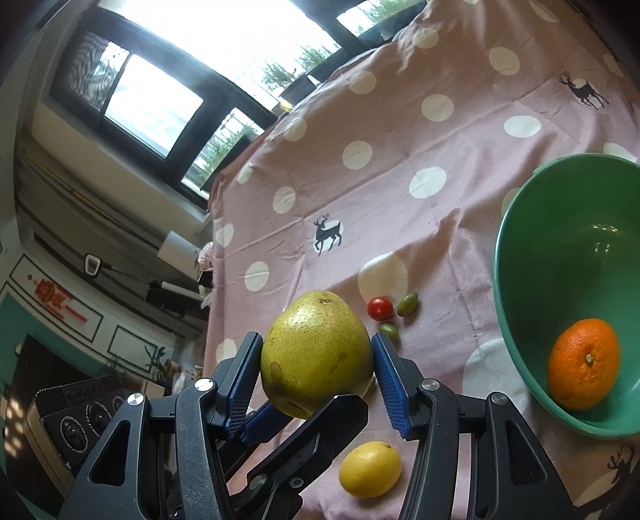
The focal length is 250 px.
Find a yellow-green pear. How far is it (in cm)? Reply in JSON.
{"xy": [316, 352], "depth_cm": 9.2}
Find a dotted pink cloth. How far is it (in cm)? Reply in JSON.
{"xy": [400, 160], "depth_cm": 39.9}
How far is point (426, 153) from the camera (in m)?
0.36
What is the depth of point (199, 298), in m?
1.37
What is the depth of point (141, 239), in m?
1.20
